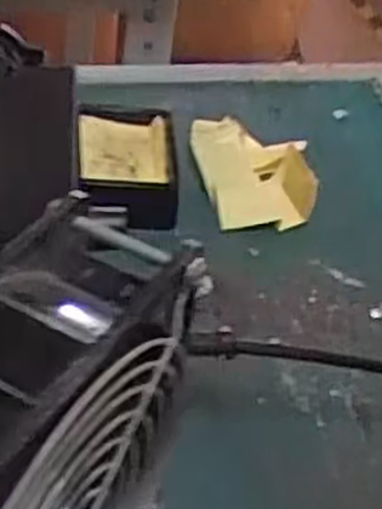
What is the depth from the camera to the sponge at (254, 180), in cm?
44.1
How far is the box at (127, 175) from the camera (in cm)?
43.2
